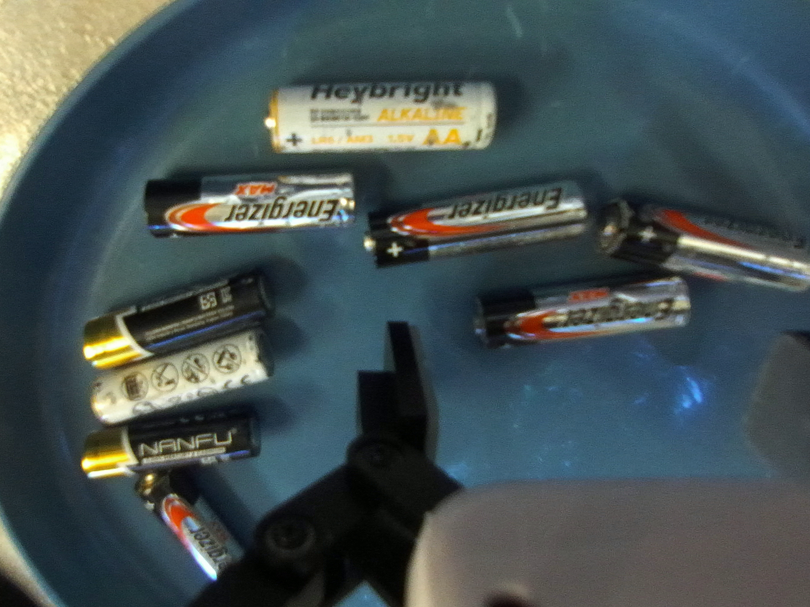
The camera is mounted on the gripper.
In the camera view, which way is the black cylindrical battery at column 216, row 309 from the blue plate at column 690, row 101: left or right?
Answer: left
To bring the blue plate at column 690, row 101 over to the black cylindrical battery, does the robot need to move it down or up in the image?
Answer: down
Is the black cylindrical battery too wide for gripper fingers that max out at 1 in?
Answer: no
